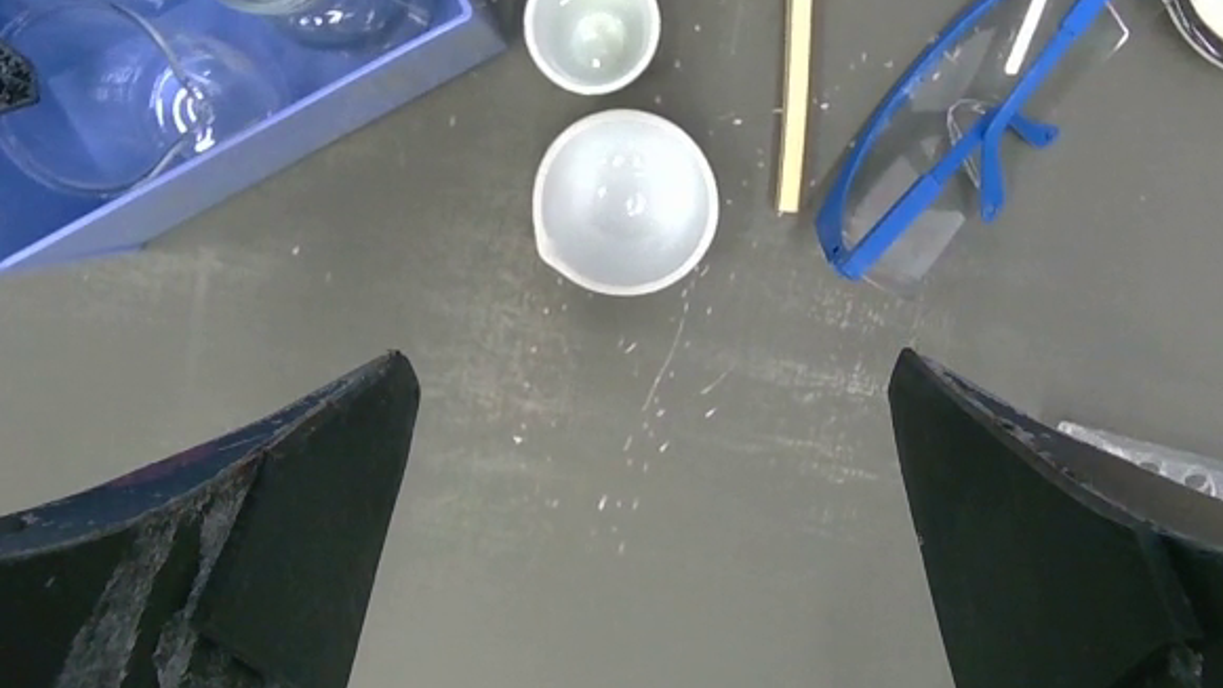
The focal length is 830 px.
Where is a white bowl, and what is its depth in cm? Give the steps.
Position in the image: (624, 190)
Edges: (533, 203), (718, 203)
Size in pixels = 718 - 533 = 185 px
True size ≈ 6.5 cm
Depth = focal length × true size / size in pixels = 830 × 6.5 / 185 = 29.2 cm
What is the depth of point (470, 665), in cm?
33.0
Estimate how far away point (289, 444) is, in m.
0.100
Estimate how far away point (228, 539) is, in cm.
8.5
